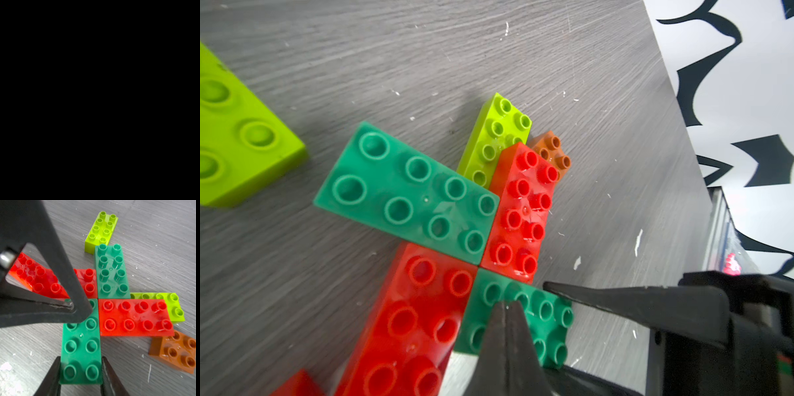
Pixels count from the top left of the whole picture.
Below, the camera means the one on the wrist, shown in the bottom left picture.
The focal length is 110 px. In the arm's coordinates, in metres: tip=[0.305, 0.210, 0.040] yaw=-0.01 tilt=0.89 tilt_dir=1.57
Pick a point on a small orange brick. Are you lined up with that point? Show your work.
Small orange brick: pixel (174, 351)
Where the gripper would land if lowered straight down: (83, 361)
Gap right in the image ≈ 0.086 m
Gap up in the image ≈ 0.008 m
Image right, in the arm's axes = (cos(yaw), sin(yaw)) = (cos(-0.01), sin(-0.01)) = (1.000, -0.010)
Image up, in the arm's axes = (-sin(yaw), cos(yaw)) = (0.010, 1.000)
Move = gap right * image right + gap up * image up = 0.086 * (1.000, -0.010) + 0.008 * (0.010, 1.000) = (0.086, 0.007) m
New position = tip + move = (0.305, 0.210) + (0.086, 0.007) = (0.391, 0.217) m
Distance to move = sqrt(0.086^2 + 0.007^2) = 0.086 m
Lined up (within 0.02 m)? 0.086 >= 0.02, so no
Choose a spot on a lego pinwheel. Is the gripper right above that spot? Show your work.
Lego pinwheel: pixel (101, 301)
Where the gripper would land if lowered straight down: (83, 361)
Gap right in the image ≈ 0.017 m
Gap up in the image ≈ 0.046 m
Image right, in the arm's axes = (cos(yaw), sin(yaw)) = (cos(-0.01), sin(-0.01)) = (1.000, -0.010)
Image up, in the arm's axes = (-sin(yaw), cos(yaw)) = (0.010, 1.000)
Move = gap right * image right + gap up * image up = 0.017 * (1.000, -0.010) + 0.046 * (0.010, 1.000) = (0.017, 0.046) m
New position = tip + move = (0.305, 0.210) + (0.017, 0.046) = (0.322, 0.256) m
Distance to move = sqrt(0.017^2 + 0.046^2) = 0.049 m
Lined up (within 0.02 m)? 0.049 >= 0.02, so no
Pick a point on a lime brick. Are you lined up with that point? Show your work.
Lime brick: pixel (174, 305)
Where the gripper would land if lowered straight down: (83, 361)
Gap right in the image ≈ 0.099 m
Gap up in the image ≈ 0.051 m
Image right, in the arm's axes = (cos(yaw), sin(yaw)) = (cos(-0.01), sin(-0.01)) = (1.000, -0.010)
Image up, in the arm's axes = (-sin(yaw), cos(yaw)) = (0.010, 1.000)
Move = gap right * image right + gap up * image up = 0.099 * (1.000, -0.010) + 0.051 * (0.010, 1.000) = (0.100, 0.050) m
New position = tip + move = (0.305, 0.210) + (0.100, 0.050) = (0.405, 0.260) m
Distance to move = sqrt(0.100^2 + 0.050^2) = 0.112 m
Lined up (within 0.02 m)? 0.112 >= 0.02, so no
